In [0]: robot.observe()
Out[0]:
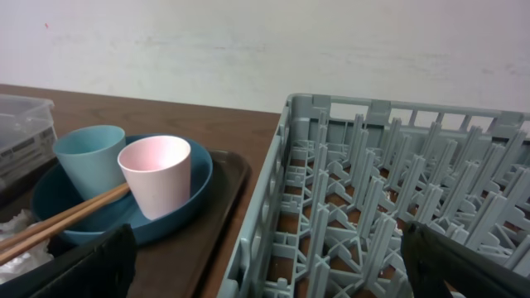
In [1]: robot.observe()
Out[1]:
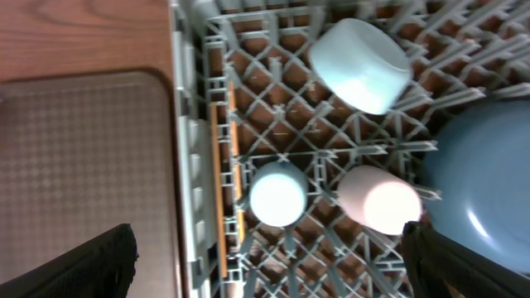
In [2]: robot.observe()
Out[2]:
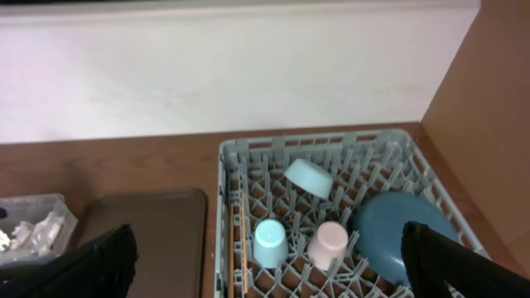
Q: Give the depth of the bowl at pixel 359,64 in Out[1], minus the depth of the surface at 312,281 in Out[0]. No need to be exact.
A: 0.07 metres
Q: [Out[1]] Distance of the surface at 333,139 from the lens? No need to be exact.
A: 0.36 metres
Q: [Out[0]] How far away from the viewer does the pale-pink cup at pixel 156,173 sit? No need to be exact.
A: 0.27 metres
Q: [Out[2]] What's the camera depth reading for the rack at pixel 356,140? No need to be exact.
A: 0.71 metres
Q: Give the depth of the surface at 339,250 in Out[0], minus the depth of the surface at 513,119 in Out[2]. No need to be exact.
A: -0.28 metres
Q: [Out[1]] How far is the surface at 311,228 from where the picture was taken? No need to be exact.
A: 0.38 metres
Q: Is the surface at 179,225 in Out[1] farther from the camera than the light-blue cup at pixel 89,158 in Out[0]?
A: Yes
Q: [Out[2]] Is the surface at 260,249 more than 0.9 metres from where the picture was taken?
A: No
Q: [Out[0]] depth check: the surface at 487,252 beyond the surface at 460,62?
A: No
